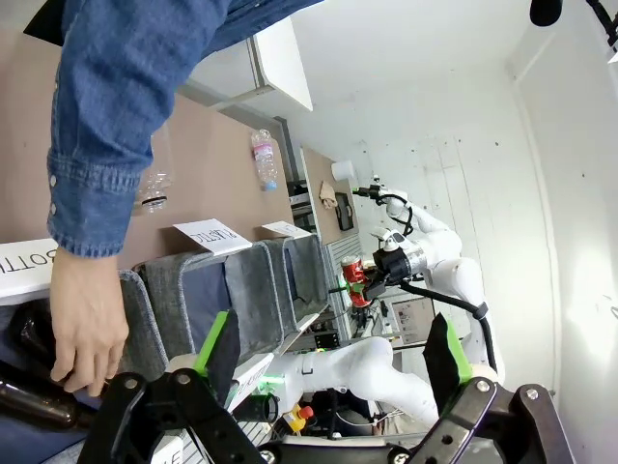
Q1. Judging by depth only, is the surface at 110,147 nearer to the viewer than the surface at 364,343? (yes/no)
A1. yes

Q2. Camera-to-surface at 428,306 range? Measure in m.
A2. ~2.39 metres

Q3. The surface at 454,148 — depth? Measure in m.
A3. ~2.77 metres

Q4. Checking: how far is the surface at 484,37 from my camera right now? Measure in m.
A4. ~2.10 metres

Q5. How far away from the viewer does the surface at 361,48 sit? Measure in m.
A5. ~2.27 metres

Q6. need distance the surface at 361,48 to the surface at 428,306
Measure in m.
A6. ~1.92 metres

Q7. Can you tell how far the surface at 305,216 is from the camera? Measure in m.
A7. ~2.14 metres

